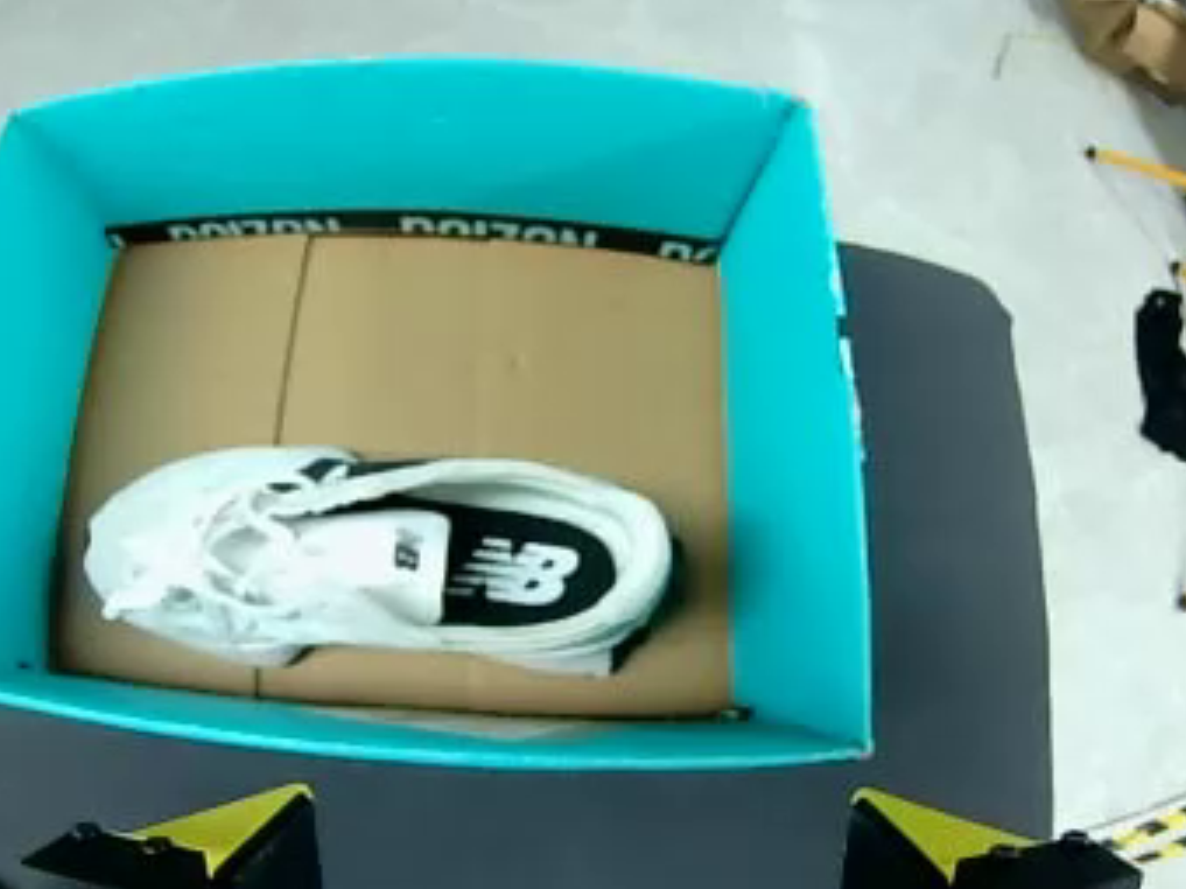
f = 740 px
Could you check which is nearer to the camera, the tongue near x=390, y=554 or the shoebox near x=568, y=267?
The tongue is in front.
What gripper opening do I need for the shoe near x=257, y=554 (inches)?
Maybe 3 in.
Let me know the depth of the shoe near x=257, y=554. Report lengths in inches.
It's roughly 12 in from the lens.
